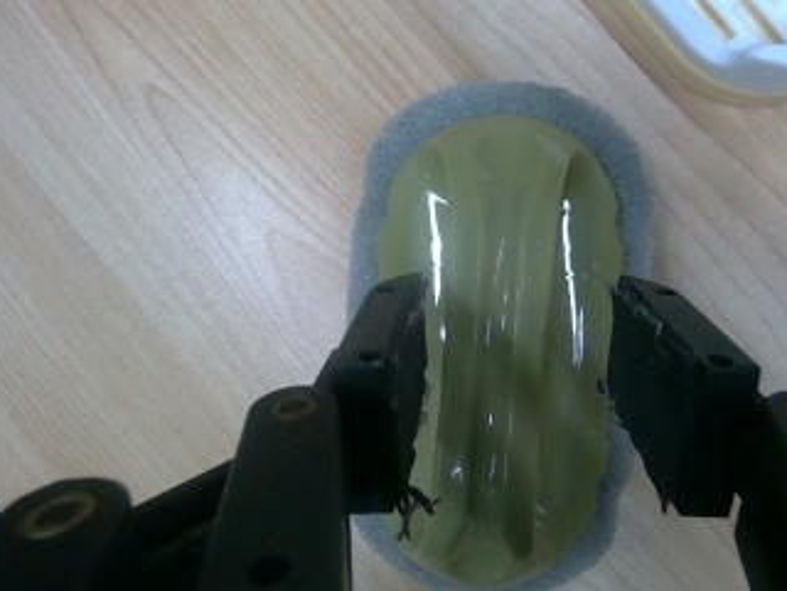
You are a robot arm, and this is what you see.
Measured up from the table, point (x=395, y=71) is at 0.0 centimeters.
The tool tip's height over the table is 4.9 centimeters.
